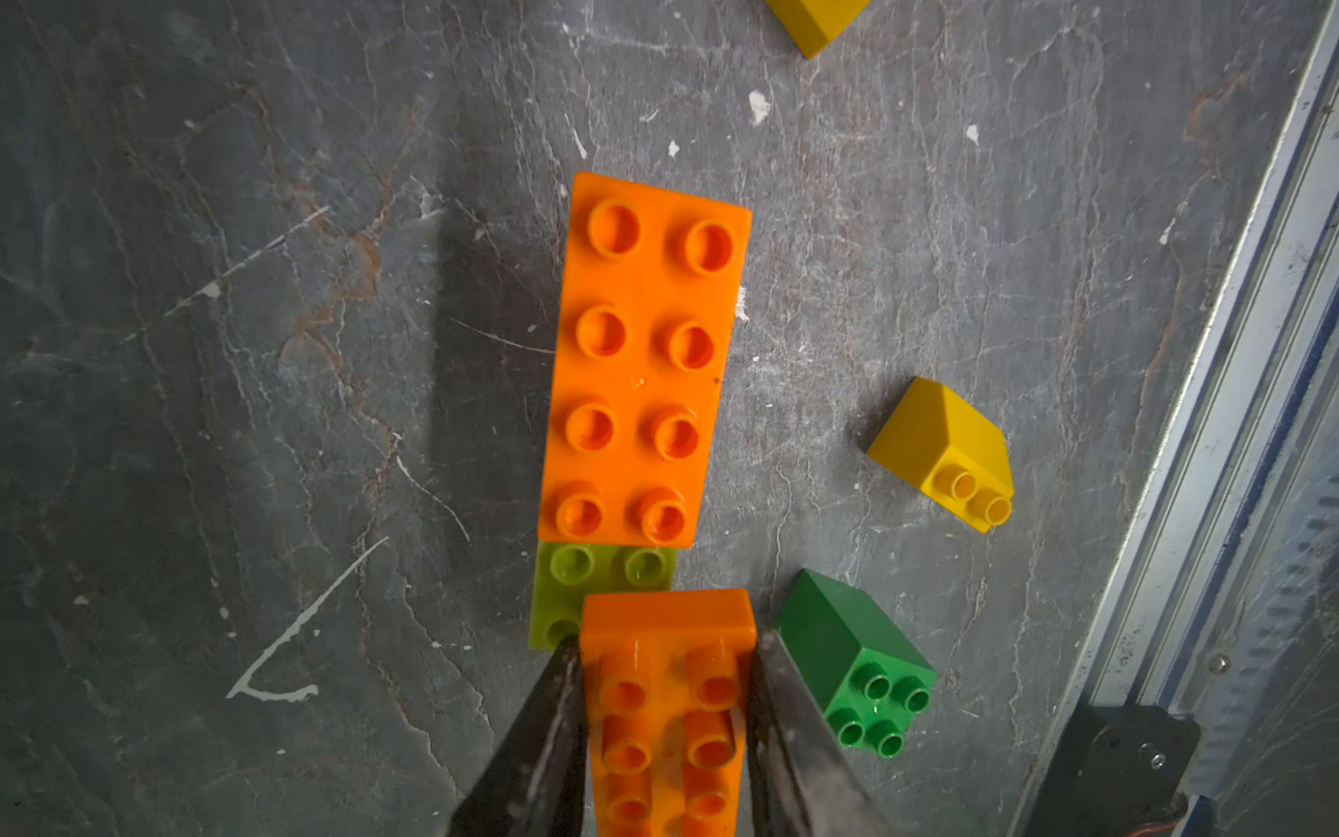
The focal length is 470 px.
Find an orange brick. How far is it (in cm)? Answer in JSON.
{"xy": [657, 245], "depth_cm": 7.5}
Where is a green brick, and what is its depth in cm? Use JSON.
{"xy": [867, 672], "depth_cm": 13.8}
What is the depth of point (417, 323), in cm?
13.0
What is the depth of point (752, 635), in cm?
8.2
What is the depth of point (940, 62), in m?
0.141
